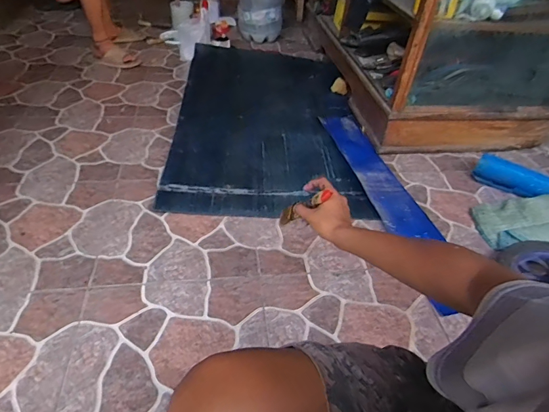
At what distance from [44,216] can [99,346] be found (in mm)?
439

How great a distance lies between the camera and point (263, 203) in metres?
1.137

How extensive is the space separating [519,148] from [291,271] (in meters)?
1.134

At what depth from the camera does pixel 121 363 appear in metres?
0.756

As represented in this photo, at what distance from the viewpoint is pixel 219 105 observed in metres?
1.508

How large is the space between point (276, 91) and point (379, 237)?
1.205 m

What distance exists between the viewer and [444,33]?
47.25 inches

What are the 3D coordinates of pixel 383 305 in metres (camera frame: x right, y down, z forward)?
(0.256, 0.233, 0.898)

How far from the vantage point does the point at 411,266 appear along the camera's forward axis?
50.8 cm

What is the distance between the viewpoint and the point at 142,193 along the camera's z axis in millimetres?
1117

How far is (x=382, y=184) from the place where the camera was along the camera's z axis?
4.032ft

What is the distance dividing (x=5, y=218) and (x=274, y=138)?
86.2cm

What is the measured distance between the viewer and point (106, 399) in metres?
0.704

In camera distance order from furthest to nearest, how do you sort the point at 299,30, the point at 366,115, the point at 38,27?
1. the point at 299,30
2. the point at 38,27
3. the point at 366,115

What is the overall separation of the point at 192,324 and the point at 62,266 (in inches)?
14.01

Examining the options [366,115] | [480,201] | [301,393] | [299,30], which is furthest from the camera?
[299,30]

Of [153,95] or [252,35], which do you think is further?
[252,35]

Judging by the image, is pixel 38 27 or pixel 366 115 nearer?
pixel 366 115

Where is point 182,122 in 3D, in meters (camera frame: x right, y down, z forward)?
(-0.334, -0.305, 1.396)

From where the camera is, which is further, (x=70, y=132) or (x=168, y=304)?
(x=70, y=132)

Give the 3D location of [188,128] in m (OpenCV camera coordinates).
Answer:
(-0.307, -0.277, 1.375)

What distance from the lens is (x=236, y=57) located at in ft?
5.830

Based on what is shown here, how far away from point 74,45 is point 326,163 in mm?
1424
